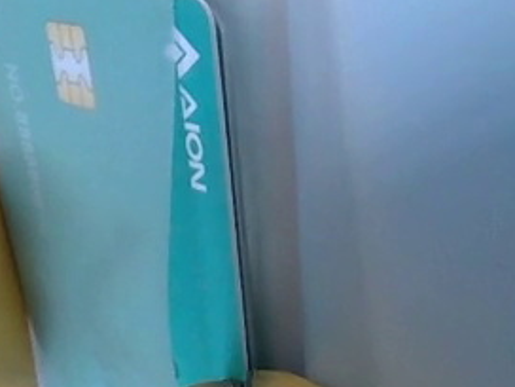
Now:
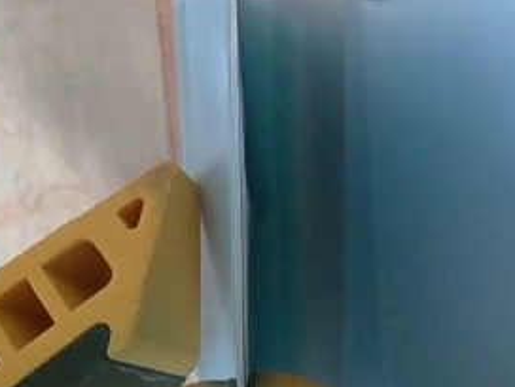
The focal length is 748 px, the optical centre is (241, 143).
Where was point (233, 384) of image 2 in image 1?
on the gripper
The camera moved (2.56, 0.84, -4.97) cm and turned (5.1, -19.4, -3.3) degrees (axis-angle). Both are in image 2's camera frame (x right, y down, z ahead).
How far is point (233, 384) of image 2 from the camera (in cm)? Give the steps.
Match in image 1: it moves with the camera, so can't triangulate
Estimated depth: about 8.7 cm
